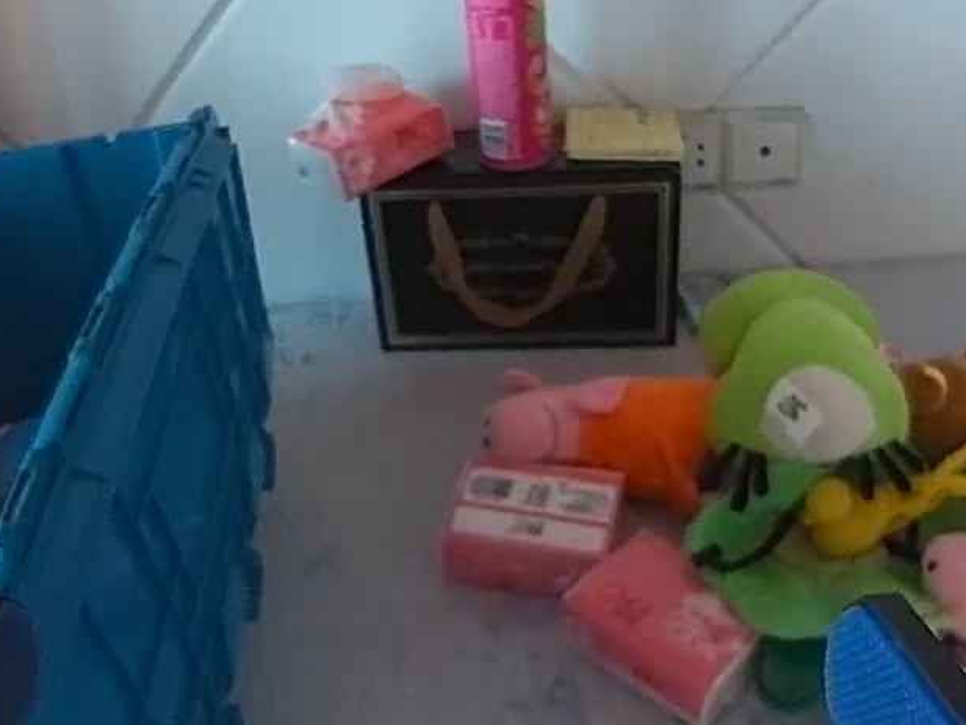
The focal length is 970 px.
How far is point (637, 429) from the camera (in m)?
0.679
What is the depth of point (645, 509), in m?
0.693
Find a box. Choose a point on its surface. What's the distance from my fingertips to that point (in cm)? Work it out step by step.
Where the fingertips would meet: pixel (434, 569), depth ~ 13.1 cm
Box: pixel (562, 254), depth ~ 84.1 cm
Forward = object depth - fingertip depth = 84.1 - 13.1 = 71.0 cm
Right of the fingertips ~ 11.1 cm
Down from the fingertips ~ -9.0 cm
Total distance = sqrt(forward**2 + right**2 + down**2) = sqrt(71.0**2 + 11.1**2 + (-9.0)**2) = 72.4 cm
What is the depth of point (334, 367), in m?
0.915
